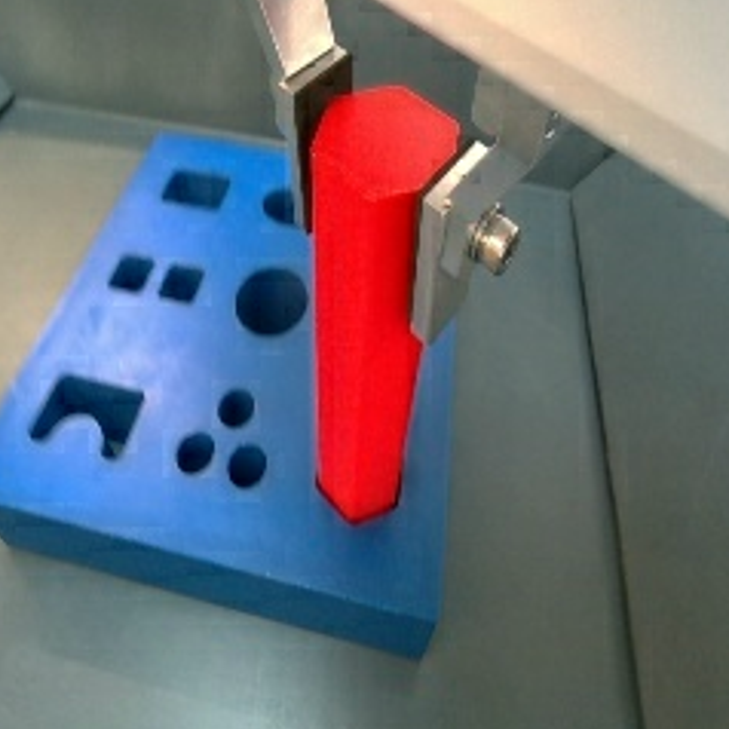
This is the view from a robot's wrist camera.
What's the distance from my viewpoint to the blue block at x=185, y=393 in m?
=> 0.248 m
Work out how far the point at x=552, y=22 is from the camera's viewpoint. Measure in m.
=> 0.074 m
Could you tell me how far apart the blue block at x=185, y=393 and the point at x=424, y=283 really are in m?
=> 0.172 m
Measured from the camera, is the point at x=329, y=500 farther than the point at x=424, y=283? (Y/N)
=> Y
